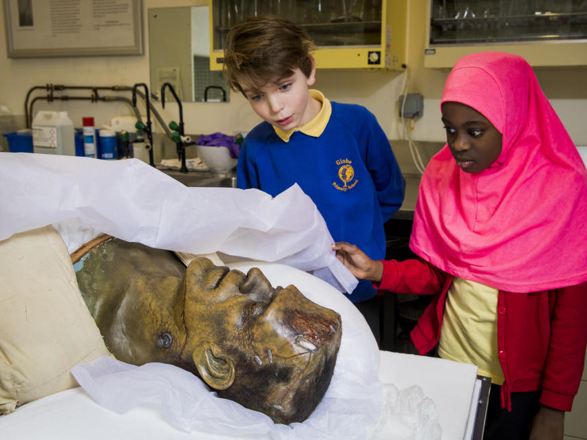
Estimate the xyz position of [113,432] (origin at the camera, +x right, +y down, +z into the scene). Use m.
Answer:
(-0.25, 0.30, 0.76)

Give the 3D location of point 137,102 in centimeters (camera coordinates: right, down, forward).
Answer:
(-89, -67, 310)

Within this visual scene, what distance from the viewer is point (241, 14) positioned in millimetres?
2577

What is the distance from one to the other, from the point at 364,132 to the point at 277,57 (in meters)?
0.38

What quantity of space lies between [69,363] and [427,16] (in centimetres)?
197

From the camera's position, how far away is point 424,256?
4.41 feet

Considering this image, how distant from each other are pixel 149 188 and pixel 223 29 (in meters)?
1.86

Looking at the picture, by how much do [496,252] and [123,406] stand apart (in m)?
0.83

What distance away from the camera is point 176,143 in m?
2.90

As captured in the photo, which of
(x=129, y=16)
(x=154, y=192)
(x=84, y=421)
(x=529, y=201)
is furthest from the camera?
(x=129, y=16)

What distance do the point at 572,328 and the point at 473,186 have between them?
14.3 inches

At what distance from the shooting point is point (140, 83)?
2.97m

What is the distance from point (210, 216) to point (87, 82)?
2.59 m

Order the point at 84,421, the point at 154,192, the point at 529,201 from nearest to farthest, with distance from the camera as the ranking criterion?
1. the point at 84,421
2. the point at 154,192
3. the point at 529,201

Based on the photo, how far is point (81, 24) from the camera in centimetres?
310

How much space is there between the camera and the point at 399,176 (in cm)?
168

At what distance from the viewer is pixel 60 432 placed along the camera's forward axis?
73cm

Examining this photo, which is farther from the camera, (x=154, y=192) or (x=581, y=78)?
(x=581, y=78)

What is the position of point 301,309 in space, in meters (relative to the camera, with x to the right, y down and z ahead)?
(0.01, 0.13, 0.81)

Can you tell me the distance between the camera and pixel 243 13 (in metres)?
2.57

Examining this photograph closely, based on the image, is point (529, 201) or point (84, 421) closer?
point (84, 421)

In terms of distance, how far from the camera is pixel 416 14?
8.30 ft

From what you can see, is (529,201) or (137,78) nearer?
(529,201)
